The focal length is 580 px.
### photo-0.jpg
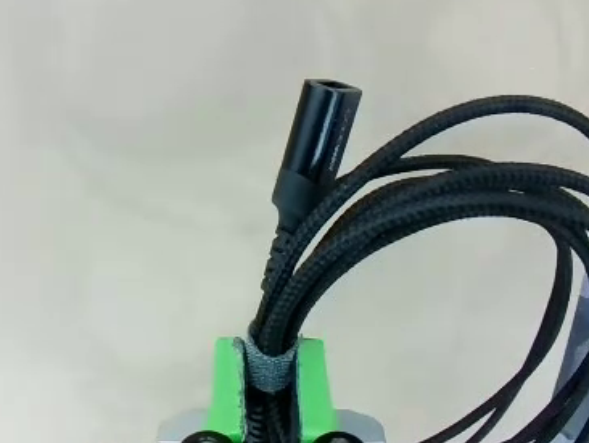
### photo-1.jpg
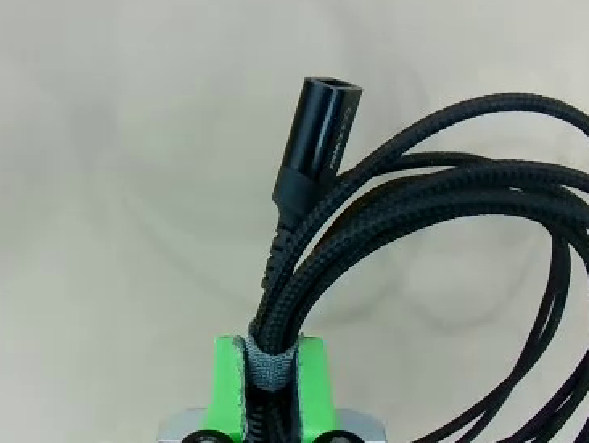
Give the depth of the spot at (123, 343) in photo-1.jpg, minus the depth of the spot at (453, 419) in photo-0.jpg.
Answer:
-8.1 centimeters
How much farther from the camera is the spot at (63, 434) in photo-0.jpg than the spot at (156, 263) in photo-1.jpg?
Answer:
6.1 centimeters
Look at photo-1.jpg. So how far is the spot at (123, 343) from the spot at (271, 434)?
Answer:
13.2 centimeters
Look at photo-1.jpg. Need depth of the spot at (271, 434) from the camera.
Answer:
13.9 centimeters
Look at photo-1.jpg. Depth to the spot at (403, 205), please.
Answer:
12.6 centimeters
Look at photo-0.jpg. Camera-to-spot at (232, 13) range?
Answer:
24.0 centimeters
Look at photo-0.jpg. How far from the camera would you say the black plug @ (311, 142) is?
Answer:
12.3 centimeters
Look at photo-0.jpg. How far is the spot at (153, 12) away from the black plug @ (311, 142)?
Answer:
14.8 centimeters
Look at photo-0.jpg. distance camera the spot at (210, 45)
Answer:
24.3 centimeters
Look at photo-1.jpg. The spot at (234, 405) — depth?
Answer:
11.4 centimeters
